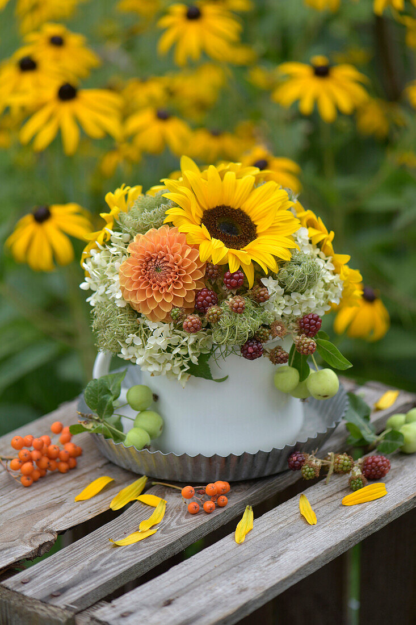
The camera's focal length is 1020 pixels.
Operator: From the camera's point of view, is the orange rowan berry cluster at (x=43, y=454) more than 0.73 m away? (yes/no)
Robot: yes
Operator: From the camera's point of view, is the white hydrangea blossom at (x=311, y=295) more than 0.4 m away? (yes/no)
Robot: yes
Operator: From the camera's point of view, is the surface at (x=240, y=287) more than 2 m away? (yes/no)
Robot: no
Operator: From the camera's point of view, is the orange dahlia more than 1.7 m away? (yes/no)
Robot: no
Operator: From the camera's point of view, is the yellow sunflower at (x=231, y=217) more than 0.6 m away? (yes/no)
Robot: yes
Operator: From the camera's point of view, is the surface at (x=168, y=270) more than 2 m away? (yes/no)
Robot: no
